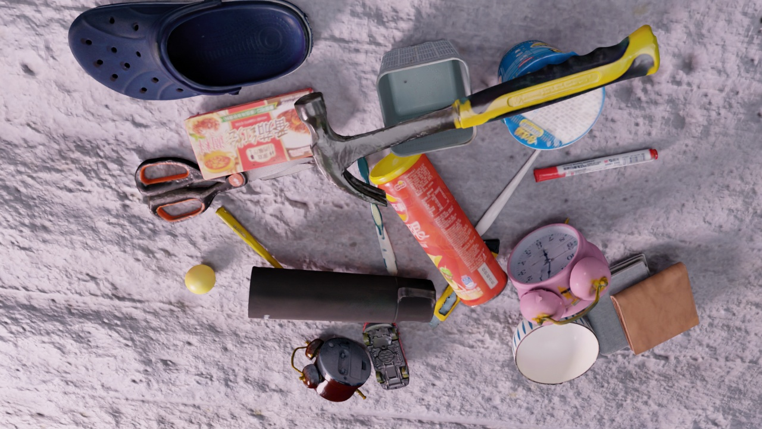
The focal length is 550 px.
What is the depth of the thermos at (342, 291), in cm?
72.1
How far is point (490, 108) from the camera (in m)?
0.495
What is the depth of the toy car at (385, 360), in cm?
80.7
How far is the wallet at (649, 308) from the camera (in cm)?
73.9
